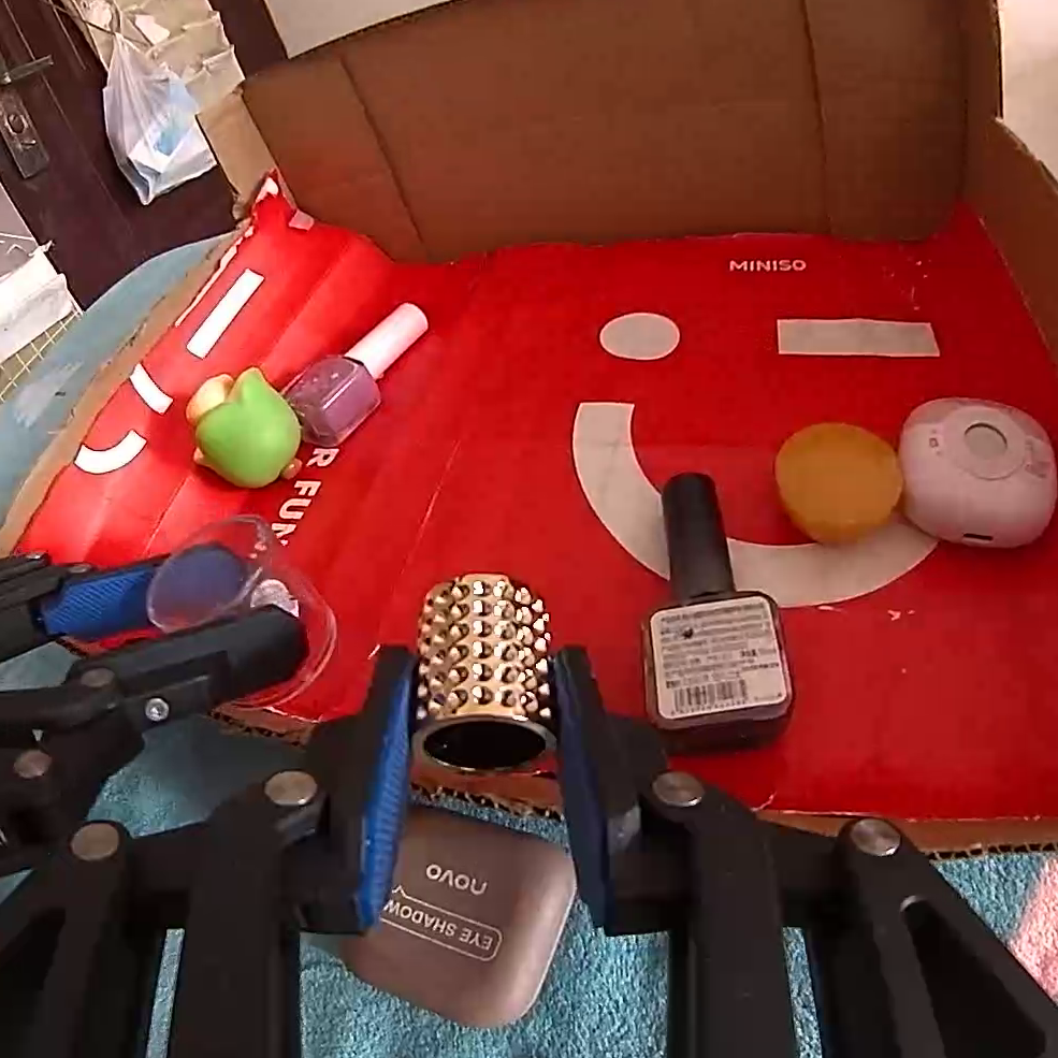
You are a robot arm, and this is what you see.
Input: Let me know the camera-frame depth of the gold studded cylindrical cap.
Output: 10.3 cm or so.
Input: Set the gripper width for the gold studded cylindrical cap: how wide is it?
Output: About 2.2 cm.
